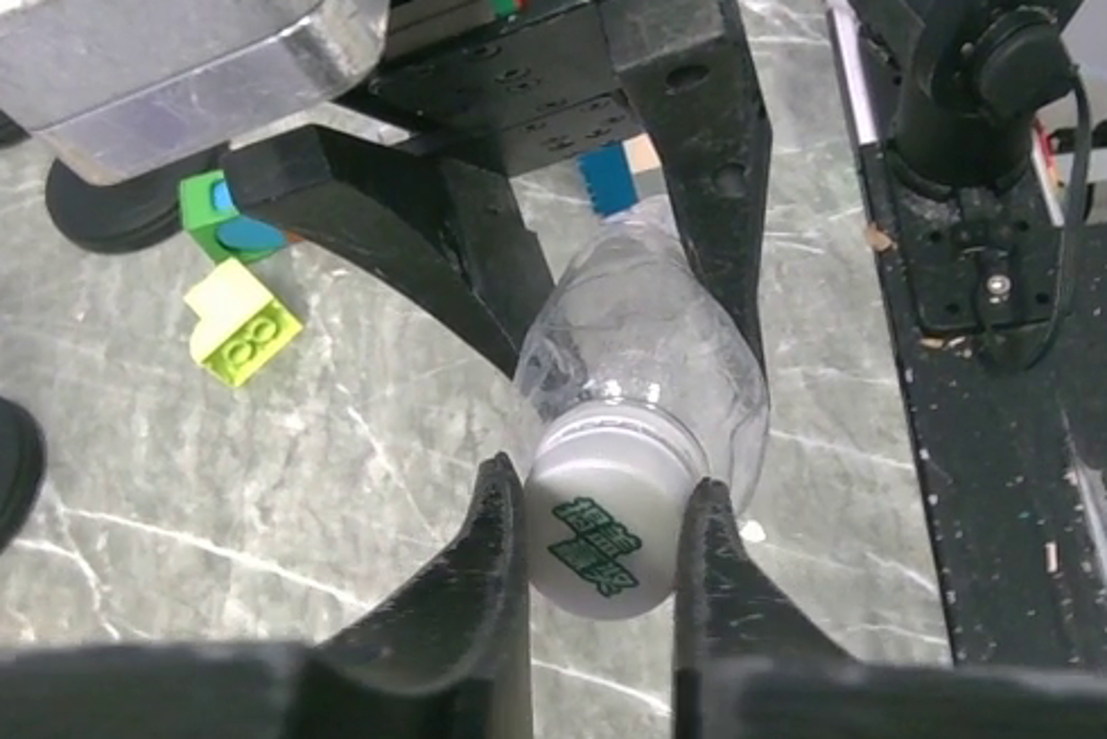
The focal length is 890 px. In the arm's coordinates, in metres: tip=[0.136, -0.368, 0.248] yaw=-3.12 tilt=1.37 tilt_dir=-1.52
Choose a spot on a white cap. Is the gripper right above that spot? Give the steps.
White cap: at (613, 477)
Going straight down, the gripper lands at: (628, 497)
Gap right in the image: about 0.000 m
Gap up in the image: about -0.002 m
Image right, in the arm's axes = (cos(yaw), sin(yaw)) = (cos(-3.12), sin(-3.12)) = (-1.000, -0.022)
Image up, in the arm's axes = (-sin(yaw), cos(yaw)) = (0.022, -1.000)
Move = gap right * image right + gap up * image up = 0.000 * (-1.000, -0.022) + (-0.002) * (0.022, -1.000) = (0.000, 0.002) m
New position = tip + move = (0.136, -0.368) + (0.000, 0.002) = (0.136, -0.366) m
Distance to move = sqrt(0.000^2 + 0.002^2) = 0.002 m
Lined up (within 0.02 m)? 0.002 < 0.02, so yes
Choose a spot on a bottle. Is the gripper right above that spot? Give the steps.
Bottle: at (638, 376)
Going straight down, the gripper lands at: (628, 497)
Gap right in the image: about 0.000 m
Gap up in the image: about 0.026 m
Image right, in the arm's axes = (cos(yaw), sin(yaw)) = (cos(-3.12), sin(-3.12)) = (-1.000, -0.022)
Image up, in the arm's axes = (-sin(yaw), cos(yaw)) = (0.022, -1.000)
Move = gap right * image right + gap up * image up = 0.000 * (-1.000, -0.022) + 0.026 * (0.022, -1.000) = (0.001, -0.026) m
New position = tip + move = (0.136, -0.368) + (0.001, -0.026) = (0.137, -0.394) m
Distance to move = sqrt(0.001^2 + (-0.026)^2) = 0.026 m
Lined up (within 0.02 m)? 0.026 >= 0.02, so no
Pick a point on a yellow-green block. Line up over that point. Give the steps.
Yellow-green block: at (247, 324)
Going straight down, the gripper lands at: (628, 497)
Gap right in the image: about -0.238 m
Gap up in the image: about 0.179 m
Image right, in the arm's axes = (cos(yaw), sin(yaw)) = (cos(-3.12), sin(-3.12)) = (-1.000, -0.022)
Image up, in the arm's axes = (-sin(yaw), cos(yaw)) = (0.022, -1.000)
Move = gap right * image right + gap up * image up = -0.238 * (-1.000, -0.022) + 0.179 * (0.022, -1.000) = (0.242, -0.174) m
New position = tip + move = (0.136, -0.368) + (0.242, -0.174) = (0.378, -0.542) m
Distance to move = sqrt(0.242^2 + (-0.174)^2) = 0.298 m
Lined up to begin with (within 0.02 m)? 0.298 >= 0.02, so no
